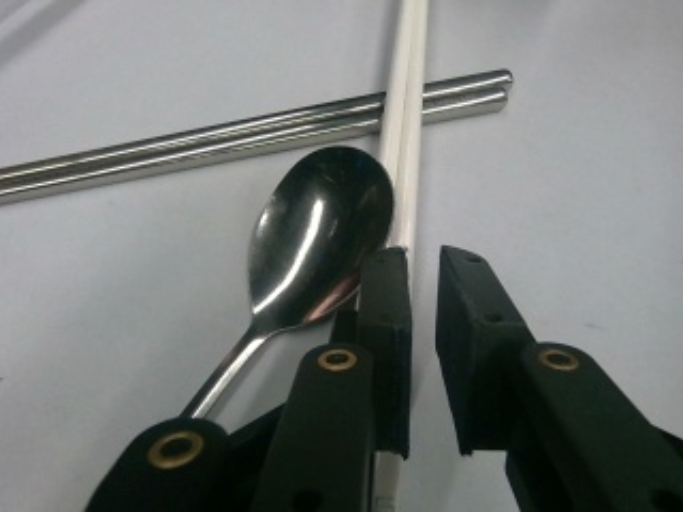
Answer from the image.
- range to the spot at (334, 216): 123 millimetres
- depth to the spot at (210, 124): 154 millimetres
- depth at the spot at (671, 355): 125 millimetres
